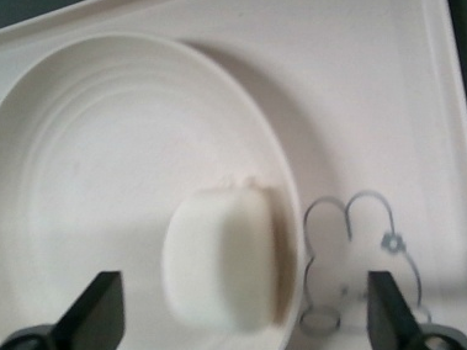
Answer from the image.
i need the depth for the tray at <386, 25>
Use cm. about 21.1 cm
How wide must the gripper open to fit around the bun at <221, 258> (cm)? about 5.6 cm
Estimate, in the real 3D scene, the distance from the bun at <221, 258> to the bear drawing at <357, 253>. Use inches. about 2.5 in
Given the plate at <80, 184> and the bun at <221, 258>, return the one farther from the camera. the plate
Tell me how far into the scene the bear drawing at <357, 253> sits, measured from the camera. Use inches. about 8.4 in
